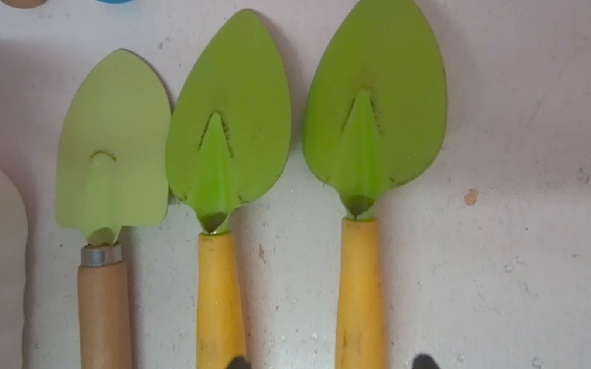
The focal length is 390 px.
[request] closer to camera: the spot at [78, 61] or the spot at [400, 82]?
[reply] the spot at [400, 82]
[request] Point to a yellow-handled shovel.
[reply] [360, 321]
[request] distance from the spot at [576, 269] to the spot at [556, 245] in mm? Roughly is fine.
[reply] ~13 millimeters
